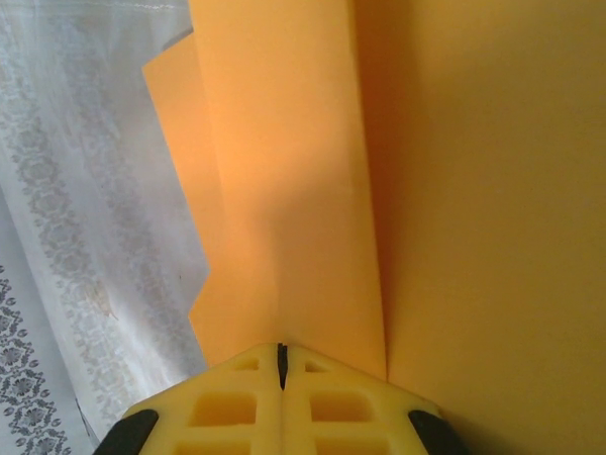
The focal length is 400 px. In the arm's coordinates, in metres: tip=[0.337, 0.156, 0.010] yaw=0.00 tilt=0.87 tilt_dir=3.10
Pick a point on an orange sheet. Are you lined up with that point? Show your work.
Orange sheet: at (467, 171)
Where the gripper would land if lowered vertically: (293, 362)
Error right in the picture ≈ 0.032 m
Error up in the picture ≈ 0.055 m
Picture right, in the arm's axes = (cos(yaw), sin(yaw)) = (cos(0.00), sin(0.00)) = (1.000, 0.000)
Picture up, in the arm's axes = (-sin(yaw), cos(yaw)) = (0.000, 1.000)
Move = error right · picture right + error up · picture up = 0.032 · (1.000, 0.000) + 0.055 · (0.000, 1.000) = (0.032, 0.055) m
Target = tip + move = (0.337, 0.156) + (0.032, 0.055) = (0.369, 0.211) m
Distance to move = √(0.032² + 0.055²) = 0.064 m
Lined up (within 0.02 m)? 0.064 ≥ 0.02, so no
